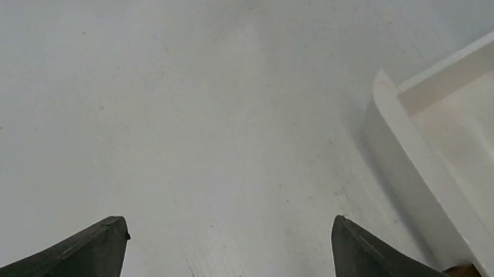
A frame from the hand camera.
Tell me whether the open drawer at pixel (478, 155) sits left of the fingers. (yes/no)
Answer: no
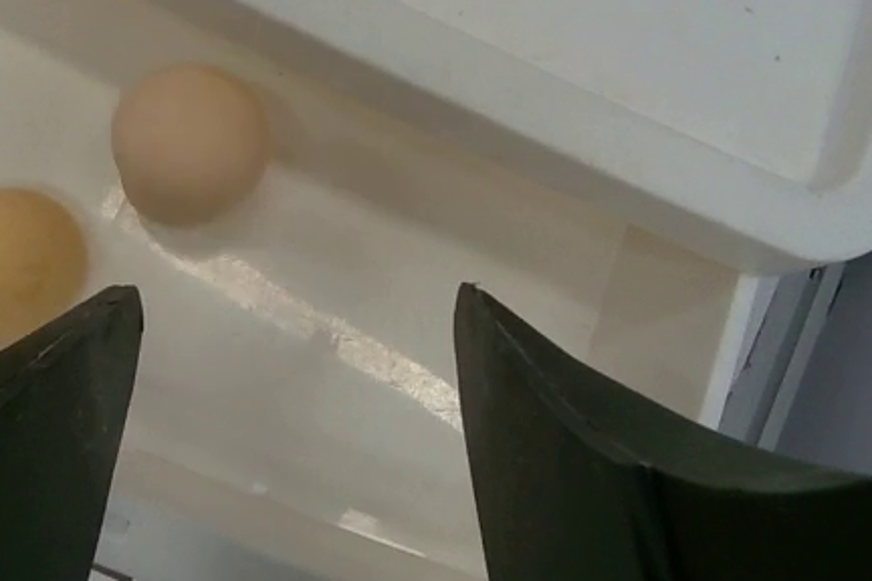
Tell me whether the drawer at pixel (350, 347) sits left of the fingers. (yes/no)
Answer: no
